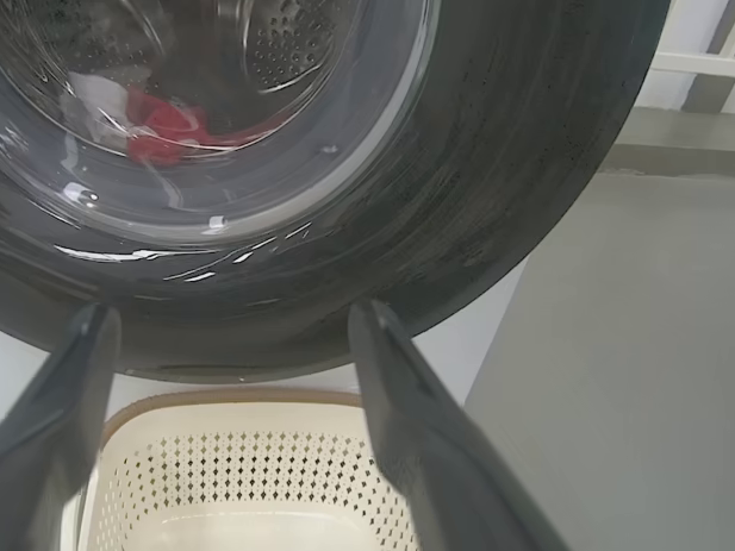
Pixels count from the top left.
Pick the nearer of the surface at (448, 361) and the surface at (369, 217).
the surface at (369, 217)
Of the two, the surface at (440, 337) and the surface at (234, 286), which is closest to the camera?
the surface at (234, 286)
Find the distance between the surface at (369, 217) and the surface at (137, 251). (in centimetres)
around 16.0 cm
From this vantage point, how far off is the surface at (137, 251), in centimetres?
around 37.9 cm
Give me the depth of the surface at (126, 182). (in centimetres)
around 39.6 cm
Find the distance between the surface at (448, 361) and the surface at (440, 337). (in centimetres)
around 2.7 cm
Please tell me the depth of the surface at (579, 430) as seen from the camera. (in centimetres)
around 76.2 cm
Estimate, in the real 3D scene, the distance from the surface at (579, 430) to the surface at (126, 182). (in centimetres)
around 60.6 cm
